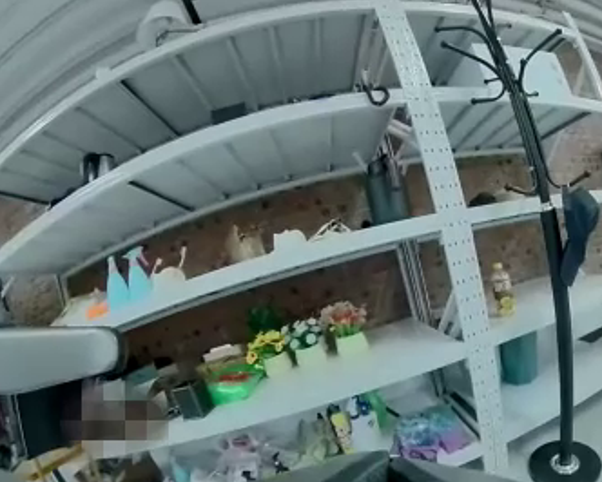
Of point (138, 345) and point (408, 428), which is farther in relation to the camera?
point (138, 345)

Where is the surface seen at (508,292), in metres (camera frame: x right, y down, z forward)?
(0.742, 0.153, 0.793)

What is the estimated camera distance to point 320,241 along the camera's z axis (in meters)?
0.79

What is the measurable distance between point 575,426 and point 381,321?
112.5 cm

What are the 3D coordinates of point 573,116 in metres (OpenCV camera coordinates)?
(1.214, -0.726, 0.918)

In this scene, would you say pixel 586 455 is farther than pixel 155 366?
No

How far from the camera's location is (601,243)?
4.200 feet

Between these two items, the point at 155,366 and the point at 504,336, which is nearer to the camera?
the point at 504,336

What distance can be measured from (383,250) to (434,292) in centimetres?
38.2

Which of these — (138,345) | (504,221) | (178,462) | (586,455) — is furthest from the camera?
(138,345)

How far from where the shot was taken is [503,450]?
2.040 ft

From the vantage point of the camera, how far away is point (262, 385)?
97.2 centimetres

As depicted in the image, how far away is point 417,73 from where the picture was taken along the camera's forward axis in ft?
2.75

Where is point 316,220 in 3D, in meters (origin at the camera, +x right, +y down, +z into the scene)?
(0.077, -0.108, 1.472)

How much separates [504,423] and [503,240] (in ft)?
3.57

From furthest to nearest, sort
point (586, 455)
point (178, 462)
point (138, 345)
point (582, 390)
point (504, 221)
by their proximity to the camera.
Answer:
1. point (138, 345)
2. point (504, 221)
3. point (178, 462)
4. point (582, 390)
5. point (586, 455)

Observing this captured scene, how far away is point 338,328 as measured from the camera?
0.99m

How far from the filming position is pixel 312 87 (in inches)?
55.42

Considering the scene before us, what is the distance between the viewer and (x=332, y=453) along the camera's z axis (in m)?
0.91

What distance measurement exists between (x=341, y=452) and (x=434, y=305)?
2.979 ft

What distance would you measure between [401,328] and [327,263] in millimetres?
483

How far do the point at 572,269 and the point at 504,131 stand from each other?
0.93 meters

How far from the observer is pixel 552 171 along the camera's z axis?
1.37 metres
